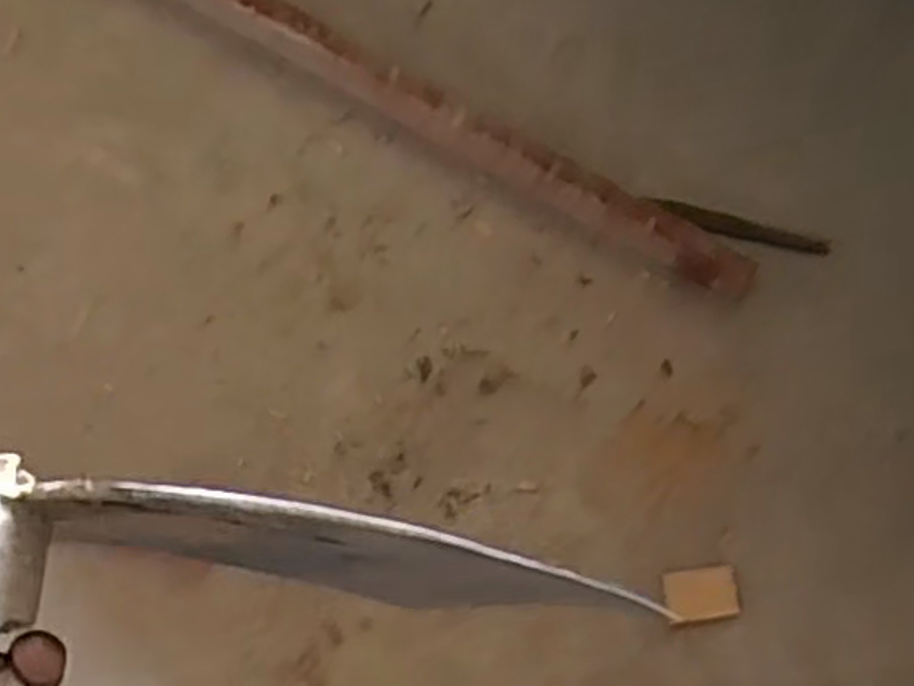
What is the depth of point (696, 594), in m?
1.091
